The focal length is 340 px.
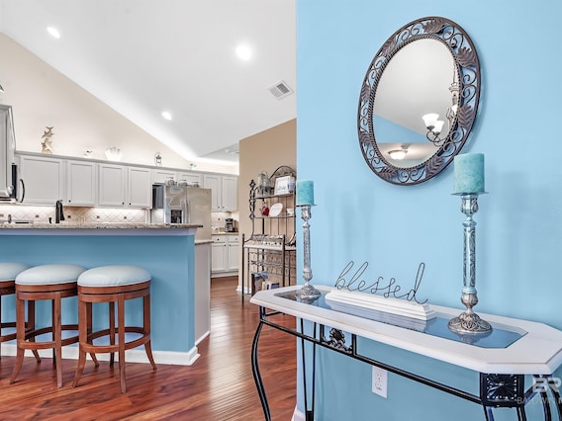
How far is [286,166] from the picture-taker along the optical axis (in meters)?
4.89

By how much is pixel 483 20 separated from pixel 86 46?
213 inches

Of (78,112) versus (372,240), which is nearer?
(372,240)

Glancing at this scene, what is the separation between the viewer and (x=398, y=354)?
1423 millimetres

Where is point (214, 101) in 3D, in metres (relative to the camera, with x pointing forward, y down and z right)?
(4.98, -1.61, -0.98)

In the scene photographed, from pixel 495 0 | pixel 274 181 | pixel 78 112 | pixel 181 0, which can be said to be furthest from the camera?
pixel 78 112

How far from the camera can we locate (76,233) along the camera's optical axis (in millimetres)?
2702

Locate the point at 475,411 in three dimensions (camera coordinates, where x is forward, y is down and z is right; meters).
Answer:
(1.18, 0.70, 0.68)

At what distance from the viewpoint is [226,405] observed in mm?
2013

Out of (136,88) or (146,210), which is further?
(146,210)

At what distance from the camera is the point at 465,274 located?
1.01 metres

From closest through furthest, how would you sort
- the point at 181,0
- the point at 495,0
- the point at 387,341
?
the point at 387,341 → the point at 495,0 → the point at 181,0

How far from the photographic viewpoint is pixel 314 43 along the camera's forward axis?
1.87 metres

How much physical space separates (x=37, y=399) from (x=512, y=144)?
2813 millimetres

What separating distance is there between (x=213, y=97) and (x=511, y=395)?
483 cm

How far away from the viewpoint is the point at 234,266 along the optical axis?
23.8 ft

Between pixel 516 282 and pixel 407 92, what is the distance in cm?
83

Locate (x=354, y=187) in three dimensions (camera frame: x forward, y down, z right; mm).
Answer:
(1654, -114, 362)

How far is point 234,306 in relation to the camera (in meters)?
4.50

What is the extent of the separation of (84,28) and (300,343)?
495cm

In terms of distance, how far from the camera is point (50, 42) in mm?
5268

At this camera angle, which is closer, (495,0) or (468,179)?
(468,179)

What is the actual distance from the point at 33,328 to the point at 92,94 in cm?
511
